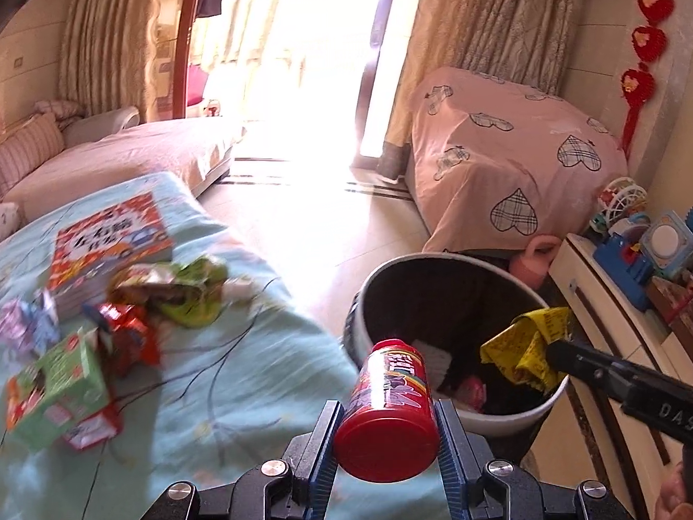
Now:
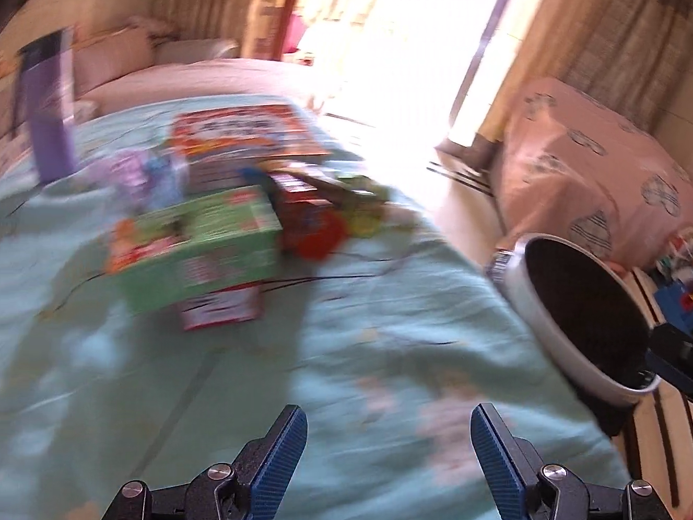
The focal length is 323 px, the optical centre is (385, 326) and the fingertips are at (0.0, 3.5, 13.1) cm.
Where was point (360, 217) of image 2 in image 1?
[200, 306]
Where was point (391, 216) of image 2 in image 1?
[228, 295]
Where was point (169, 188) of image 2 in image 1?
[47, 327]
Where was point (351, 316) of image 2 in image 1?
[188, 415]
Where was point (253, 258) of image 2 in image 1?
[88, 397]
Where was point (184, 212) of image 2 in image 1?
[42, 366]
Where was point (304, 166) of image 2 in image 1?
[144, 272]
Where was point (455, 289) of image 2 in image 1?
[287, 359]
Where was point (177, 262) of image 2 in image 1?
[43, 413]
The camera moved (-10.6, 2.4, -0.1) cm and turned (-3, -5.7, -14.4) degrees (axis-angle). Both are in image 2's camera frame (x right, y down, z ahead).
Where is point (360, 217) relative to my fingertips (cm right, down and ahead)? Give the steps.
In image 1: (200, 306)
Lens distortion: too large to triangulate
Estimated depth: about 26.4 cm
Right of the camera: about -2.1 cm
Down from the camera: about -9.3 cm
From the fingertips = (right, down, depth) - fingertips = (-2.1, -9.3, 26.4) - (0.0, 3.5, 13.1) = (-2.1, -12.8, 13.3) cm
Is that point where the fingertips would close? no
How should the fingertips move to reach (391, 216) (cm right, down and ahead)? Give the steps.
In image 1: (228, 295)
Lens distortion: too large to triangulate
Estimated depth: about 27.3 cm
Right of the camera: about 0.6 cm
Down from the camera: about -9.7 cm
From the fingertips = (right, down, depth) - fingertips = (0.6, -9.7, 27.3) - (0.0, 3.5, 13.1) = (0.6, -13.2, 14.2) cm
Is that point where the fingertips would close? no
